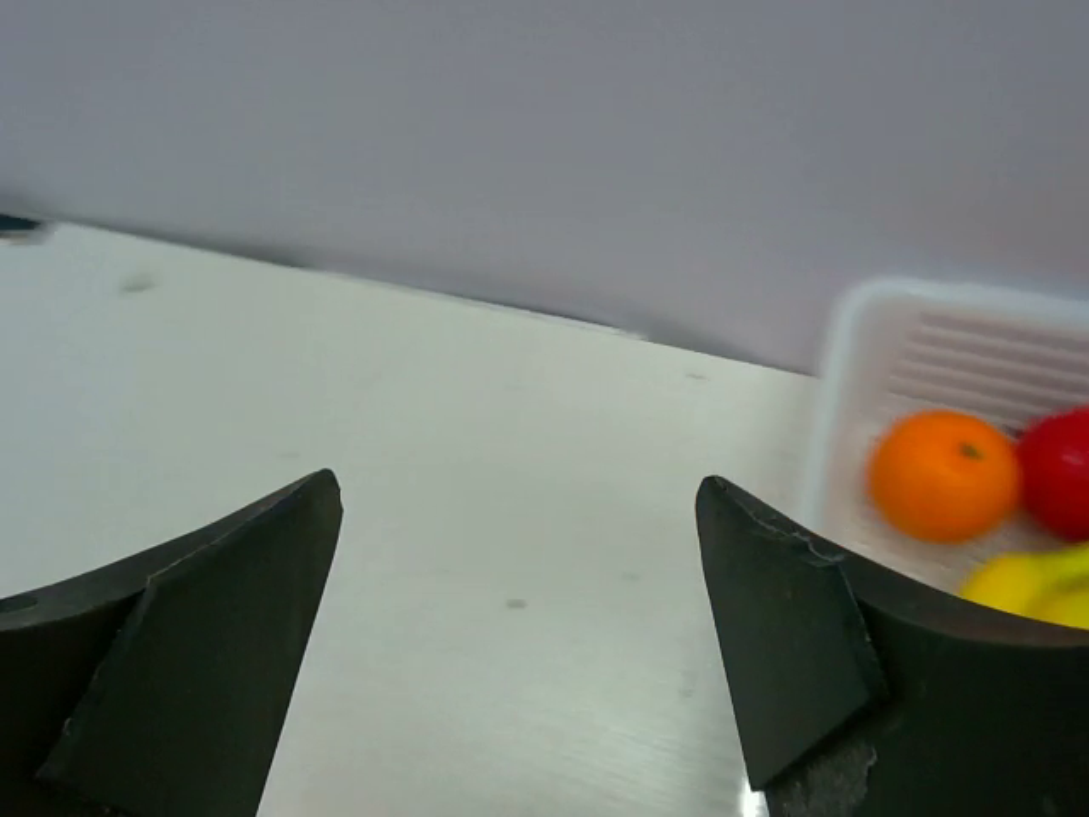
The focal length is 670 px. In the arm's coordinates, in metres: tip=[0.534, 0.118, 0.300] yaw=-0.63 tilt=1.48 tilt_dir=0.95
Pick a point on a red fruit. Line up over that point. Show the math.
Red fruit: pixel (1052, 450)
Where the gripper would land: (591, 716)
Gap right in the image ≈ 0.260 m
Gap up in the image ≈ 0.118 m
Image right, in the arm's axes = (cos(yaw), sin(yaw)) = (cos(-0.63), sin(-0.63)) = (0.808, -0.589)
Image up, in the arm's axes = (-sin(yaw), cos(yaw)) = (0.589, 0.808)
Move = gap right × image right + gap up × image up = 0.260 × (0.808, -0.589) + 0.118 × (0.589, 0.808) = (0.280, -0.058) m
New position = tip + move = (0.534, 0.118) + (0.280, -0.058) = (0.814, 0.060) m
Length of the move = √(0.280² + (-0.058)²) = 0.286 m
Lined up before the move (within 0.02 m)? 0.286 ≥ 0.02, so no
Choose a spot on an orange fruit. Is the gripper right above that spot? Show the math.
Orange fruit: pixel (943, 477)
Where the gripper would land: (591, 716)
Gap right in the image ≈ 0.196 m
Gap up in the image ≈ 0.102 m
Image right, in the arm's axes = (cos(yaw), sin(yaw)) = (cos(-0.63), sin(-0.63)) = (0.808, -0.589)
Image up, in the arm's axes = (-sin(yaw), cos(yaw)) = (0.589, 0.808)
Move = gap right × image right + gap up × image up = 0.196 × (0.808, -0.589) + 0.102 × (0.589, 0.808) = (0.218, -0.033) m
New position = tip + move = (0.534, 0.118) + (0.218, -0.033) = (0.752, 0.085) m
Length of the move = √(0.218² + (-0.033)²) = 0.220 m
Lined up (within 0.02 m)? 0.220 ≥ 0.02, so no
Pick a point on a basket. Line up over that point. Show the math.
Basket: pixel (992, 353)
Where the gripper would land: (591, 716)
Gap right in the image ≈ 0.243 m
Gap up in the image ≈ 0.175 m
Image right, in the arm's axes = (cos(yaw), sin(yaw)) = (cos(-0.63), sin(-0.63)) = (0.808, -0.589)
Image up, in the arm's axes = (-sin(yaw), cos(yaw)) = (0.589, 0.808)
Move = gap right × image right + gap up × image up = 0.243 × (0.808, -0.589) + 0.175 × (0.589, 0.808) = (0.299, -0.002) m
New position = tip + move = (0.534, 0.118) + (0.299, -0.002) = (0.833, 0.116) m
Length of the move = √(0.299² + (-0.002)²) = 0.299 m
Lined up before the move (within 0.02 m)? 0.299 ≥ 0.02, so no
